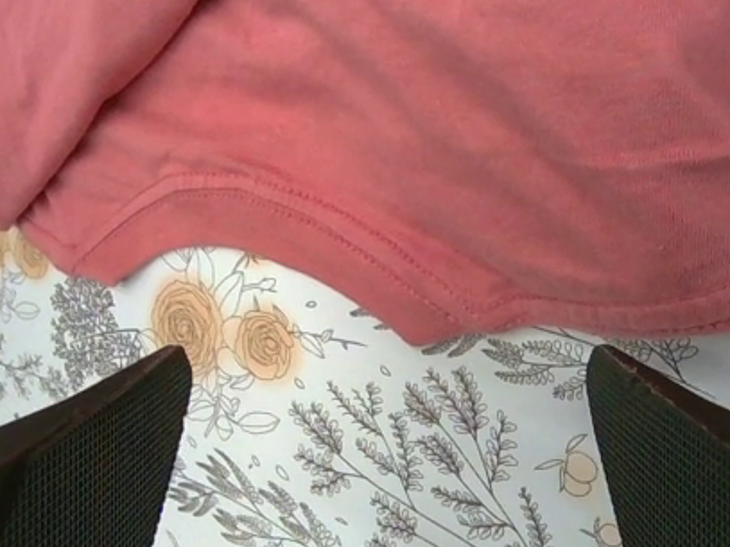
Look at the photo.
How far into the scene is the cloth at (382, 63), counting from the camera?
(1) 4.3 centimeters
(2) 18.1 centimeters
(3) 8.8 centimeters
(2)

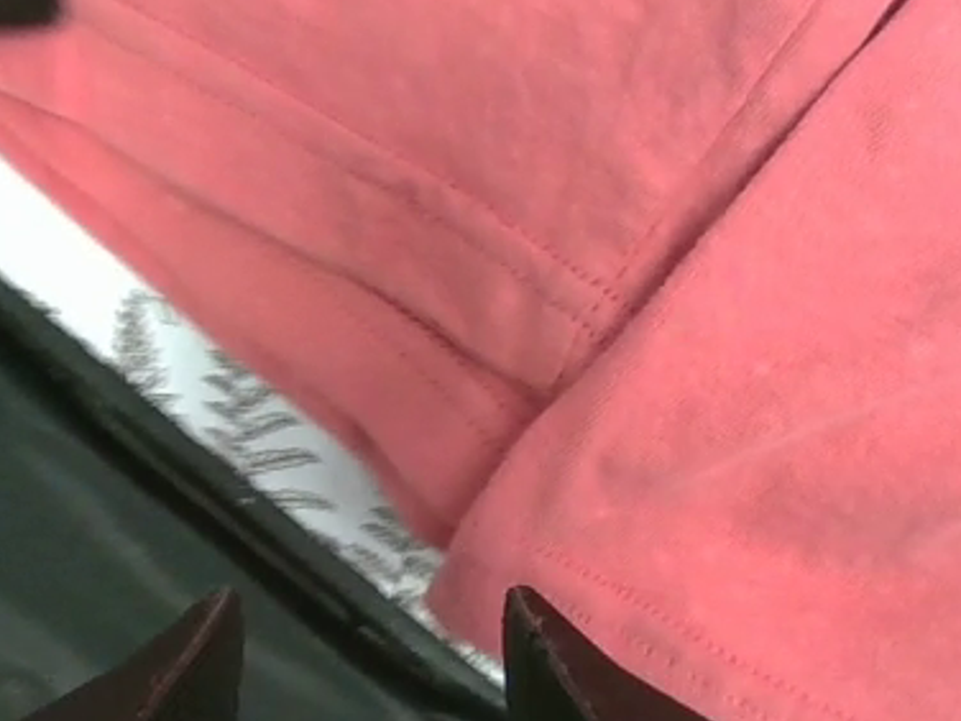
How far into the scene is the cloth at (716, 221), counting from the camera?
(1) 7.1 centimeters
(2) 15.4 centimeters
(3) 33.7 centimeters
(2)

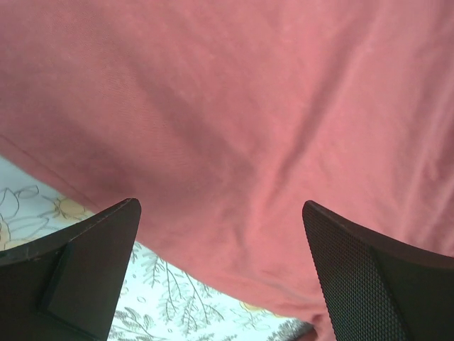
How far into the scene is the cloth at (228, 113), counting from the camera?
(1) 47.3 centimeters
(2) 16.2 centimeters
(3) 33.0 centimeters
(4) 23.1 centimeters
(2)

